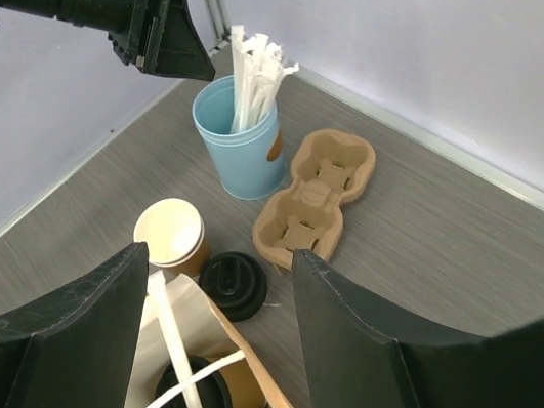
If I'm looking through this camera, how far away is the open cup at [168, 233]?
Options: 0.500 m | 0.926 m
0.500 m
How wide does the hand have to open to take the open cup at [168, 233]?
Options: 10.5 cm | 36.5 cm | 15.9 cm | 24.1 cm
10.5 cm
